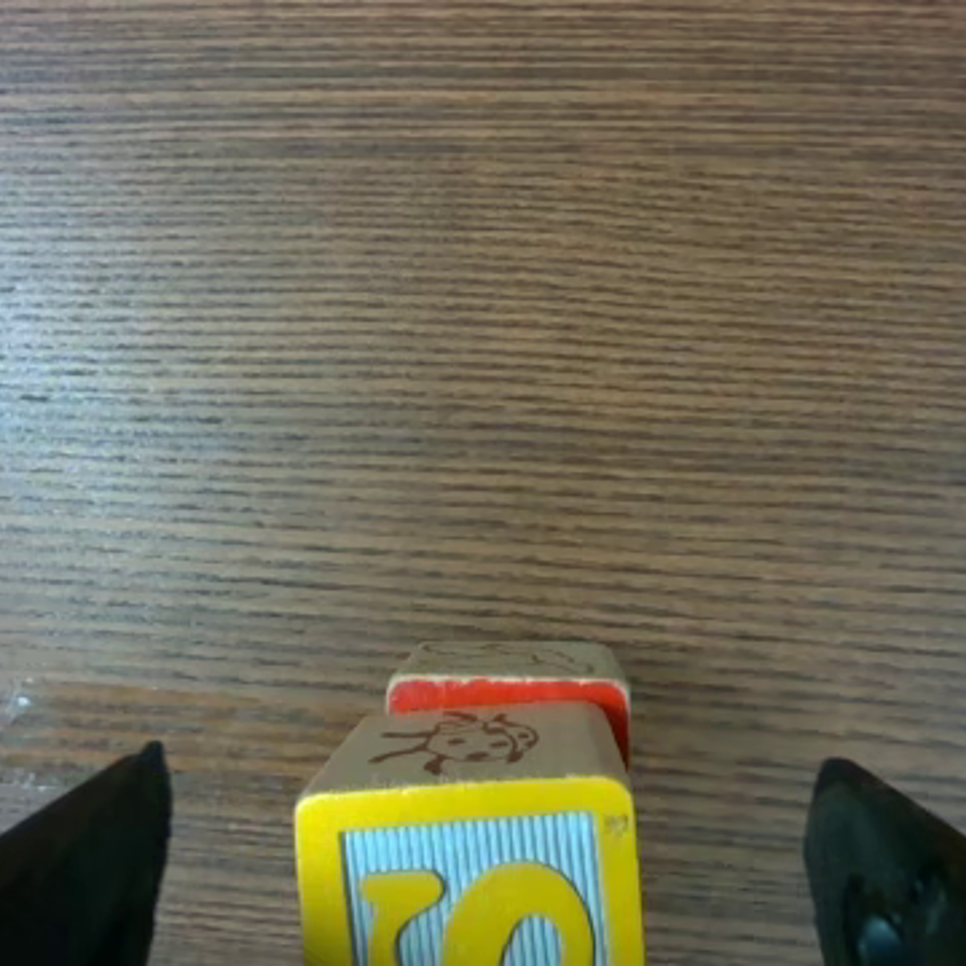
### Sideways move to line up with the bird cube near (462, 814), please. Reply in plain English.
I'd say 2 millimeters left.

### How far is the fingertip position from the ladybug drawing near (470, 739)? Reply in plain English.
Around 10 millimeters, I'd say.

